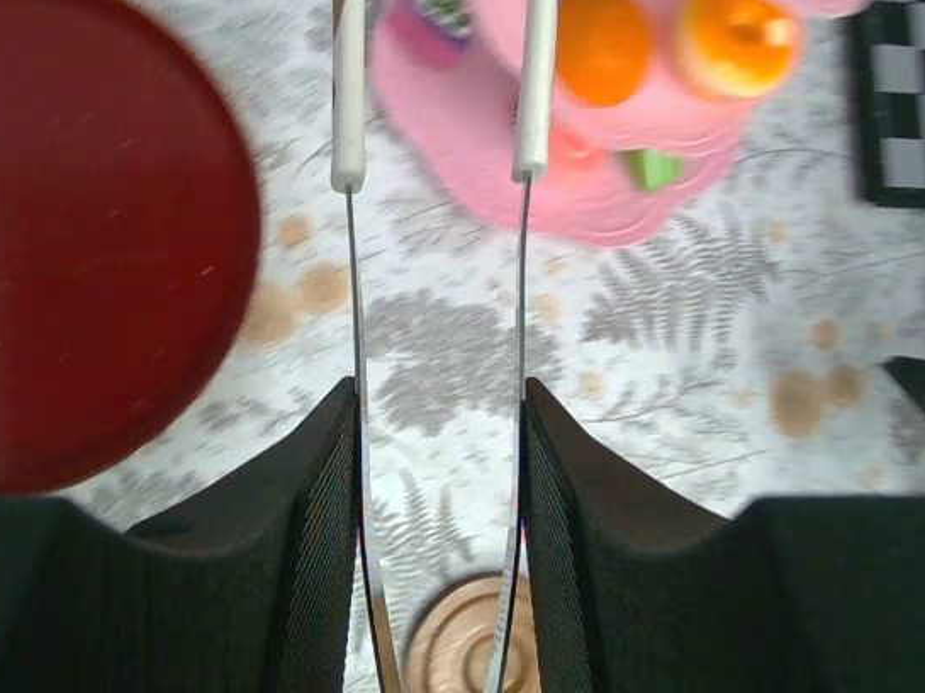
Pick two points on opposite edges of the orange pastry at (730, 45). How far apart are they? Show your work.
Real span ≈ 6.6 cm
Opposite edges: (676, 18), (787, 74)
Span in pixels = sqrt((787 - 676)^2 + (74 - 18)^2) = 124 px
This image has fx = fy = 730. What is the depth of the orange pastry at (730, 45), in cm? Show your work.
Distance from the camera = focal length * real span / span in pixels = 730 * 6.6 / 124 = 38.9 cm
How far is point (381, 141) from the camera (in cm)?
46.2
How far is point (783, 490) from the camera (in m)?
0.50
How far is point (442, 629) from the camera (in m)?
0.43
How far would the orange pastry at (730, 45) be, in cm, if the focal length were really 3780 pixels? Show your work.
Distance from the camera = focal length * real span / span in pixels = 3780 * 6.6 / 124 = 201.2 cm
